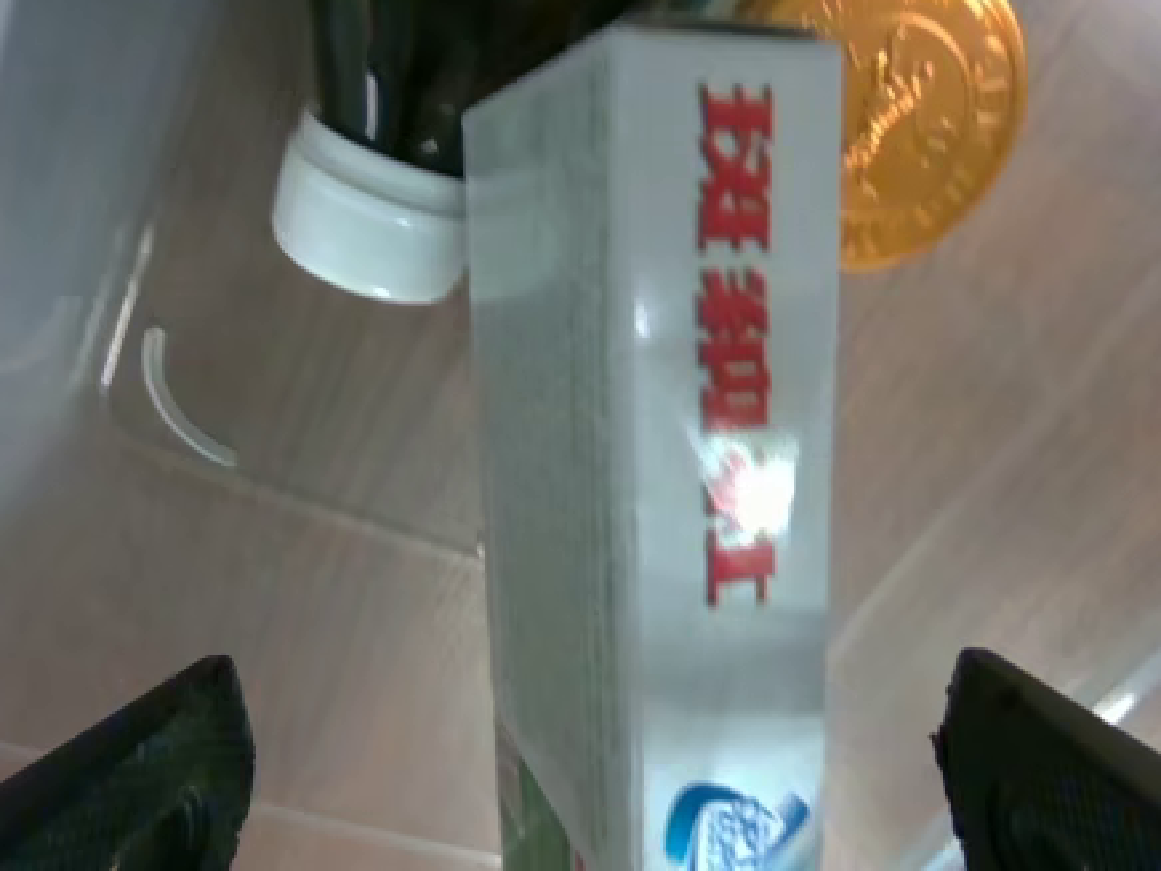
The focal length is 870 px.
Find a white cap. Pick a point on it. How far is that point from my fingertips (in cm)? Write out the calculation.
Where the fingertips would meet: pixel (596, 699), depth ≈ 9.5 cm
White cap: pixel (368, 214), depth ≈ 12.1 cm
Forward = object depth − fingertip depth = 12.1 − 9.5 = 2.6 cm
Right of the fingertips ≈ -3.2 cm
Down from the fingertips ≈ -5.9 cm
Straight-line distance = √(forward² + right² + down²) = √(2.6² + (-3.2)² + (-5.9)²) = 7.2 cm
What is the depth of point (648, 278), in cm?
7.4
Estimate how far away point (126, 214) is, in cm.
15.1
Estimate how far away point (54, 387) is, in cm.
16.5
